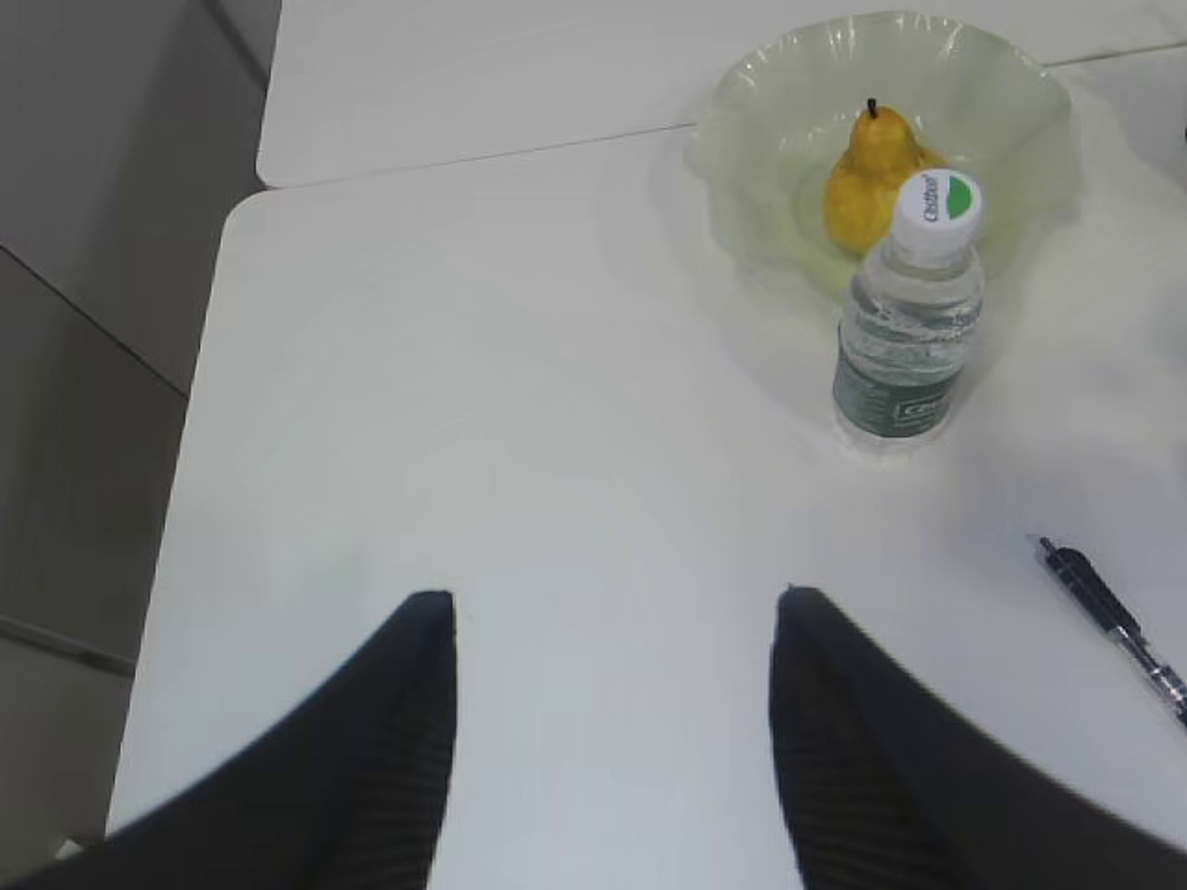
[request] Sweeping upward from the bottom border of the picture, would the pear be reached before the bottle @ (x=913, y=306)?
[reply] No
[request] Starting a slow downward pan at the top of the picture, which would a viewer see before the other: the bottle @ (x=913, y=306) or the pear?
[reply] The pear
[request] Which side edge, right or left, could the bottle @ (x=913, y=306) reach with the shorter sideways trip?
[reply] Right
